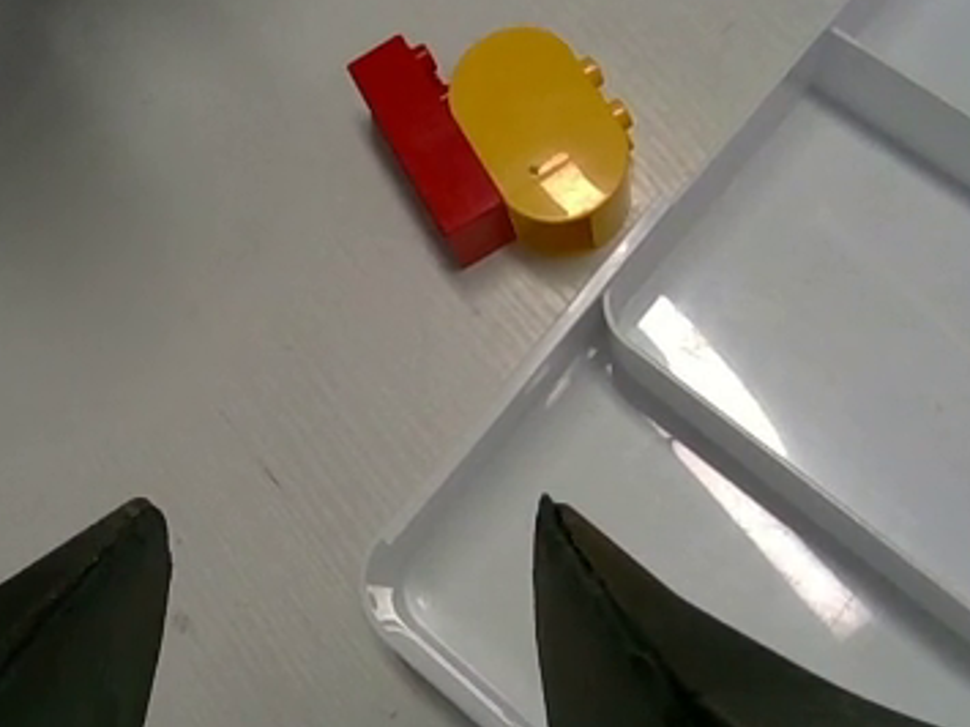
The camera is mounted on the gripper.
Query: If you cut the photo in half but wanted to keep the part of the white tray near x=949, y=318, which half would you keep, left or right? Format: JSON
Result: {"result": "right"}
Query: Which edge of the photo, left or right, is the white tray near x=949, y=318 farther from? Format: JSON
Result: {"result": "left"}
